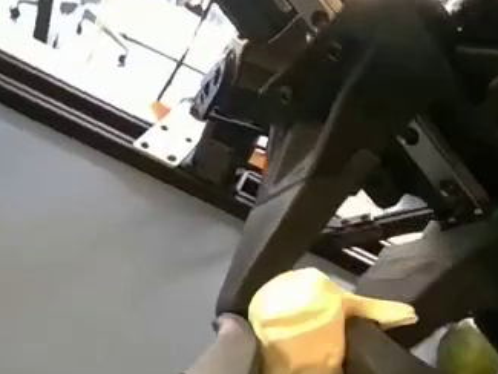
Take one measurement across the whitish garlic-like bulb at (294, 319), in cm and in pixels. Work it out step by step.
Physical size ≈ 2.3 cm
Edges: (261, 287), (342, 366)
Size in pixels = √((342 - 261)² + (366 - 287)²) = 113 px
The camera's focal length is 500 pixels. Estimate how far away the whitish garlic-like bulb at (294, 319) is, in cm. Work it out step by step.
Depth = focal length × physical size / size in pixels = 500 × 2.3 / 113 = 10.2 cm
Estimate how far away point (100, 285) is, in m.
0.363
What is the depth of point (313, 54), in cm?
14.9
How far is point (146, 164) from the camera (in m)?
0.492
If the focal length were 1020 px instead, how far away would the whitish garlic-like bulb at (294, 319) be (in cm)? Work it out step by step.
Depth = focal length × physical size / size in pixels = 1020 × 2.3 / 113 = 20.8 cm
